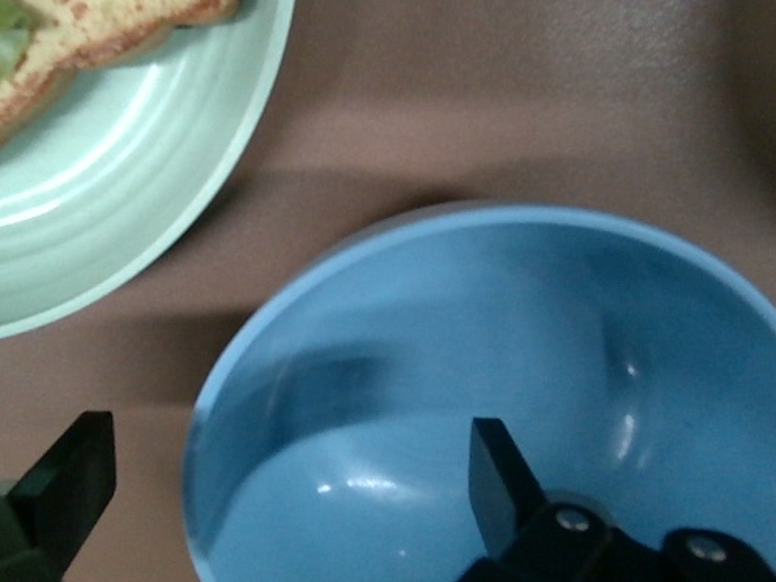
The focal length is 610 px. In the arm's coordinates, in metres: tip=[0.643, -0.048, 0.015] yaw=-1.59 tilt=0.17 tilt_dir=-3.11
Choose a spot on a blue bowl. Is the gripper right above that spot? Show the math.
Blue bowl: at (530, 354)
Where the gripper would land: (294, 432)
Error right in the image ≈ 0.067 m
Error up in the image ≈ 0.019 m
Image right, in the arm's axes = (cos(yaw), sin(yaw)) = (cos(-1.59), sin(-1.59)) = (-0.019, -1.000)
Image up, in the arm's axes = (-sin(yaw), cos(yaw)) = (1.000, -0.019)
Move = error right × image right + error up × image up = 0.067 × (-0.019, -1.000) + 0.019 × (1.000, -0.019) = (0.018, -0.067) m
Goal = tip + move = (0.643, -0.048) + (0.018, -0.067) = (0.661, -0.115) m
Distance to move = √(0.018² + (-0.067)²) = 0.069 m
Lined up (within 0.02 m)? 0.069 ≥ 0.02, so no
